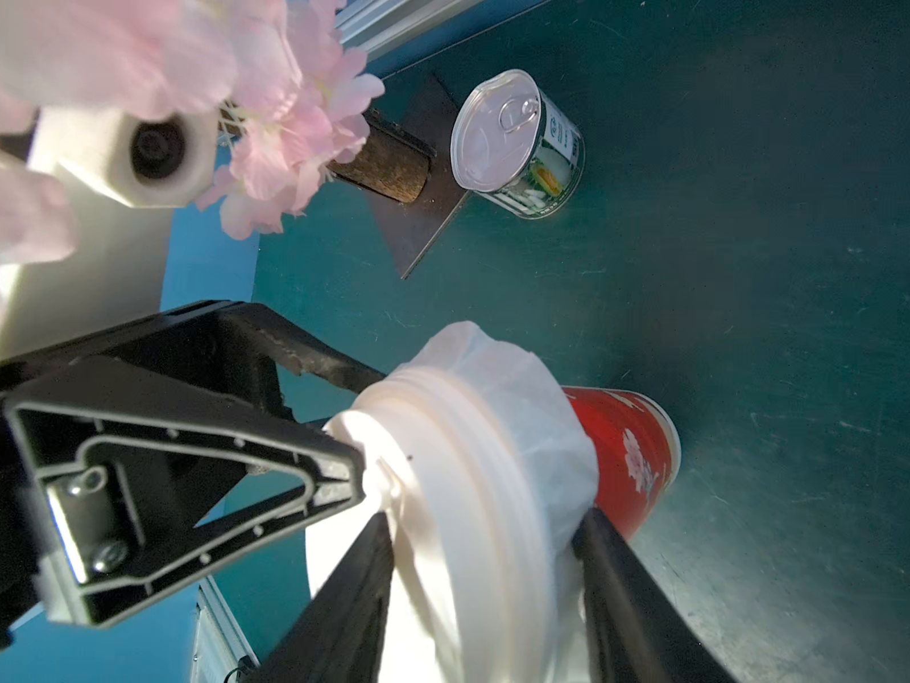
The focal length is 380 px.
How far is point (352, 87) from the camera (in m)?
0.150
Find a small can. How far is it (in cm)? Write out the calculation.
Location: (518, 145)
Edge pixels: (459, 112), (581, 174)
Span in pixels = sqrt((581 - 459)^2 + (174 - 112)^2) = 137 px
Physical span ≈ 9.6 cm
Distance = focal length * physical span / span in pixels = 380 * 9.6 / 137 = 26.6 cm
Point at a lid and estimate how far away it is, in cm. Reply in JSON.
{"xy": [499, 117], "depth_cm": 25.6}
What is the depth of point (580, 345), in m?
0.268
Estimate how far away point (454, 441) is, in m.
0.085
